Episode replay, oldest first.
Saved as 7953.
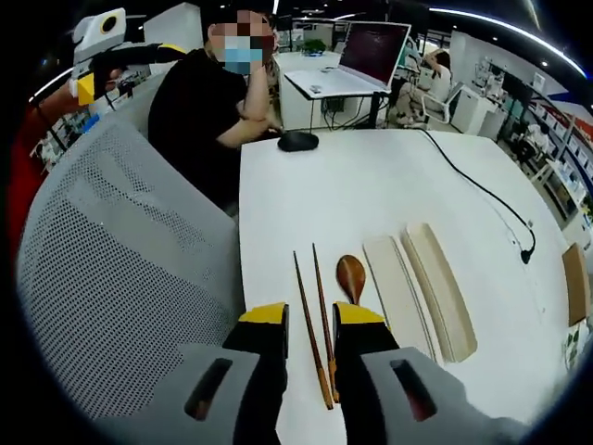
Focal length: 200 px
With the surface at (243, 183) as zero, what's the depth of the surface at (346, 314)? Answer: About -296mm.
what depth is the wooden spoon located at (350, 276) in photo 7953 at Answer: About 252mm.
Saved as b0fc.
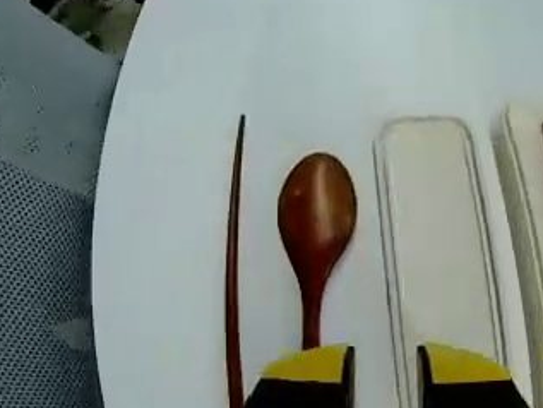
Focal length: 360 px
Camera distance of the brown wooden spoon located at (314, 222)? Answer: About 173mm.
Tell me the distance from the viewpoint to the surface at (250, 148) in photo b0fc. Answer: About 208mm.
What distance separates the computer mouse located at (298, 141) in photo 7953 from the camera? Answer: About 445mm.
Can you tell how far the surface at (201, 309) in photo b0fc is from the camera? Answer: About 187mm.
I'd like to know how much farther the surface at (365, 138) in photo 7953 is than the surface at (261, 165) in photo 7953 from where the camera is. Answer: About 73mm.
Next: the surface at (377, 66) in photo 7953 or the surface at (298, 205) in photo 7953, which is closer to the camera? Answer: The surface at (298, 205) in photo 7953.
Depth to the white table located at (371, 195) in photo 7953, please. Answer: About 359mm.
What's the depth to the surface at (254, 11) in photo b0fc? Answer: About 247mm.
